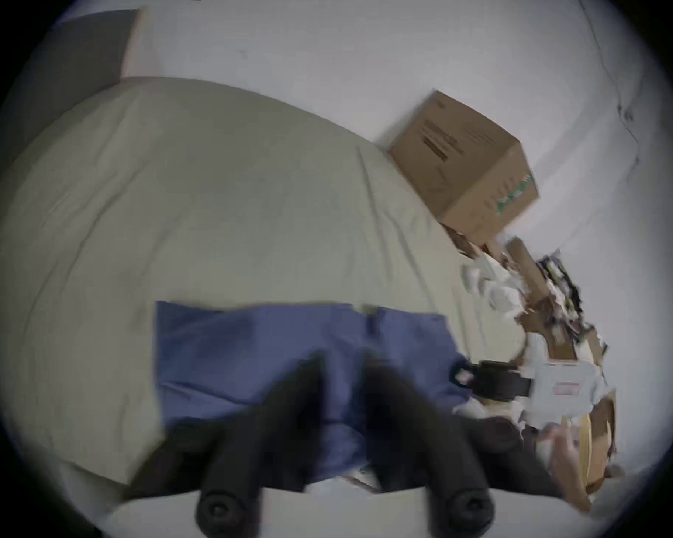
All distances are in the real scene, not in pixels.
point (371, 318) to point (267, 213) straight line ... 231 mm
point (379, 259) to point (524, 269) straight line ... 1690 mm
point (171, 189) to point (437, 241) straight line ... 740 mm
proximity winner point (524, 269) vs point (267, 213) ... point (267, 213)
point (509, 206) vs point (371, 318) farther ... point (509, 206)
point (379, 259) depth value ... 408 mm
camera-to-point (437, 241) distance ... 673 mm
